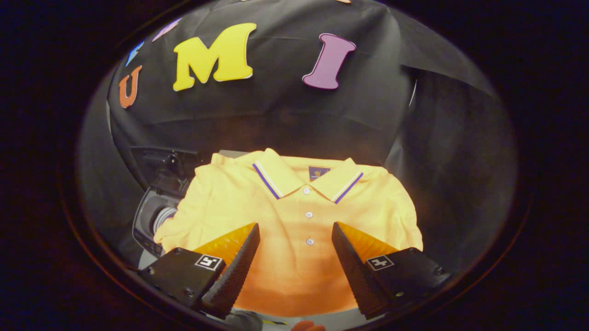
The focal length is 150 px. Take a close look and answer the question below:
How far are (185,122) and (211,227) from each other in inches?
25.13

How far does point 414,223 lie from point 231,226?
23.7 centimetres

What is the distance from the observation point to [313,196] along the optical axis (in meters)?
0.183

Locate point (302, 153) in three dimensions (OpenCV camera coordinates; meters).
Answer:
(0.017, -0.073, 0.683)

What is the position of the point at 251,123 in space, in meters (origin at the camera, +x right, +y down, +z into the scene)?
(-0.191, -0.202, 0.554)

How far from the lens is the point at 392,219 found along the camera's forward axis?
15.3 cm

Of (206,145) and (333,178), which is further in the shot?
(206,145)

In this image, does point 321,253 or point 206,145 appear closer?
point 321,253

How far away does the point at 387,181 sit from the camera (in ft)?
0.678

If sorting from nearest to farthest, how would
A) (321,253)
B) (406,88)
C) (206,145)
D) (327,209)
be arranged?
(321,253) → (327,209) → (406,88) → (206,145)

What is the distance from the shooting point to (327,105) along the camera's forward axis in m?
0.508

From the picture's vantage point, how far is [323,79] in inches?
16.76

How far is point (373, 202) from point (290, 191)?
0.373ft

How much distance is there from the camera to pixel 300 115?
0.543 metres

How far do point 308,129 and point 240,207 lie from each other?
0.506 metres

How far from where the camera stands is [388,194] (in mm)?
186

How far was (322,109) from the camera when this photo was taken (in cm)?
52.1
